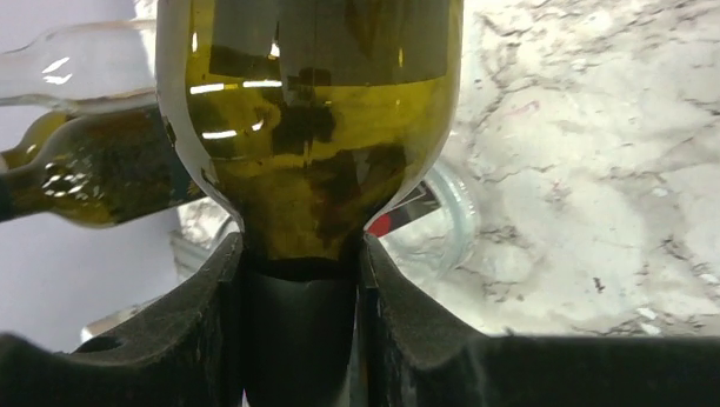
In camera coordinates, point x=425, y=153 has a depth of 0.13 m.
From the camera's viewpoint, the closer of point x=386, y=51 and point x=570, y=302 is point x=386, y=51.
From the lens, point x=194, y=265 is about 0.74 m away.
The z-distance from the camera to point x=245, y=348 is 0.10 m.
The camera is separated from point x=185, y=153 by 0.13 m.
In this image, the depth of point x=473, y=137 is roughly 0.33 m.
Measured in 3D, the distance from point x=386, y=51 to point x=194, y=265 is 0.69 m.
